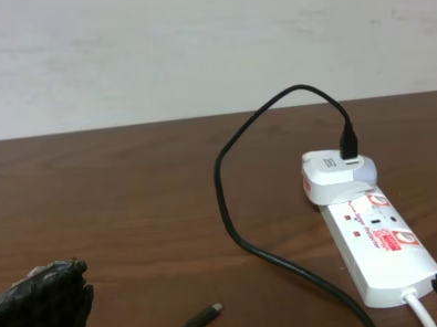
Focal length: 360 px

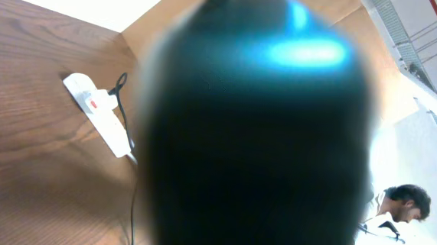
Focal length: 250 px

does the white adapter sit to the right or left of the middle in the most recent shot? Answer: left
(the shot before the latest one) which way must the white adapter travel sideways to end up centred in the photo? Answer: left
